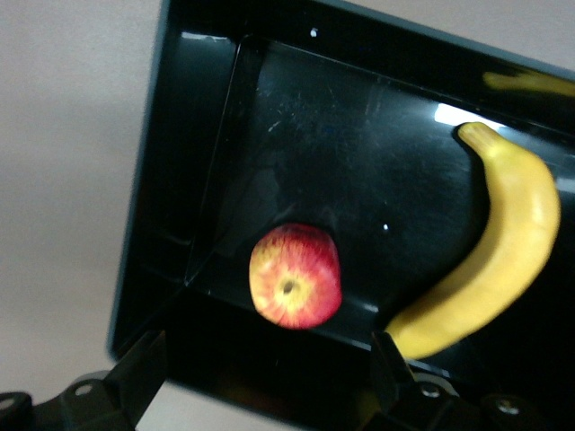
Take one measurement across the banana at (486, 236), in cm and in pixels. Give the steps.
Real span ≈ 15.1 cm
Opposite edges: (447, 346), (520, 146)
Span in the image = sqrt((520 - 447)^2 + (346 - 146)^2) = 213 px
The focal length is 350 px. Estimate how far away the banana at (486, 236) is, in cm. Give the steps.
Depth = focal length * real span / span in the image = 350 * 15.1 / 213 = 24.8 cm
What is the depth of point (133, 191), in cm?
19.0
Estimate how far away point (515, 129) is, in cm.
24.7
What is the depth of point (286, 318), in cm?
23.8
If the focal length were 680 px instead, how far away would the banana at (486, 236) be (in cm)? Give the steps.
Depth = focal length * real span / span in the image = 680 * 15.1 / 213 = 48.2 cm
